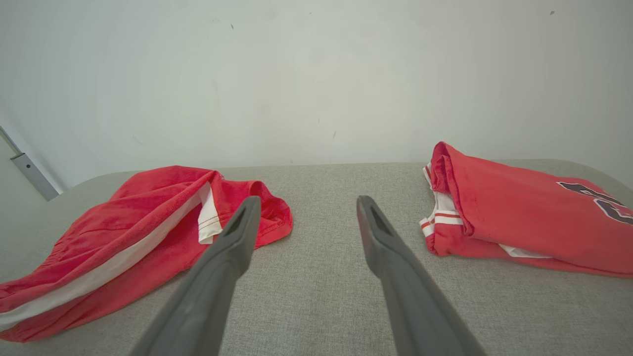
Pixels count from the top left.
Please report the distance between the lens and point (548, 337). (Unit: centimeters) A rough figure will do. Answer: 16 centimeters
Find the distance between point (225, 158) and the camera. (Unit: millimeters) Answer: 639 millimeters
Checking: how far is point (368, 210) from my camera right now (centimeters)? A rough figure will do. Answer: 10 centimeters
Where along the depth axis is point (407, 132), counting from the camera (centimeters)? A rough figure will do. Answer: 51 centimeters
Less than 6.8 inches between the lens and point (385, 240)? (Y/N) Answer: Y
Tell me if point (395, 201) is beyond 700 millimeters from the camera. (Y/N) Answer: N
